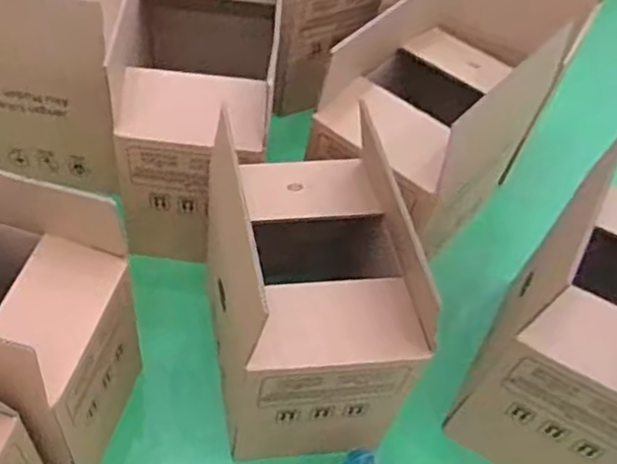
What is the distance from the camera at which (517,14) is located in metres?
1.29

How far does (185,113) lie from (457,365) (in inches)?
27.95

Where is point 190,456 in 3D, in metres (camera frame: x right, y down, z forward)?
(-0.198, 0.375, 1.025)

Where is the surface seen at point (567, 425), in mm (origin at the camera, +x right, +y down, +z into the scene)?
(359, 282, 956)

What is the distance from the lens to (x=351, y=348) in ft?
2.84

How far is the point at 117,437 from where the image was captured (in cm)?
103.5

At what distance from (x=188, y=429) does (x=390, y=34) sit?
2.775ft

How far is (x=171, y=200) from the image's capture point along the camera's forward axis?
1151mm

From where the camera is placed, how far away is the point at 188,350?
1.15 meters

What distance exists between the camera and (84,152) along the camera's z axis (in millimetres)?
1296

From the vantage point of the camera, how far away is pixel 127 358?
39.89 inches

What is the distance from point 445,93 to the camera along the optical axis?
1.23 meters

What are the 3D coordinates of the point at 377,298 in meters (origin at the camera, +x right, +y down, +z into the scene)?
(0.090, 0.099, 0.927)

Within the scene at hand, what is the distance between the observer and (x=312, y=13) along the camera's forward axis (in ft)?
4.69

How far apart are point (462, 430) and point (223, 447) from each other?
0.41m
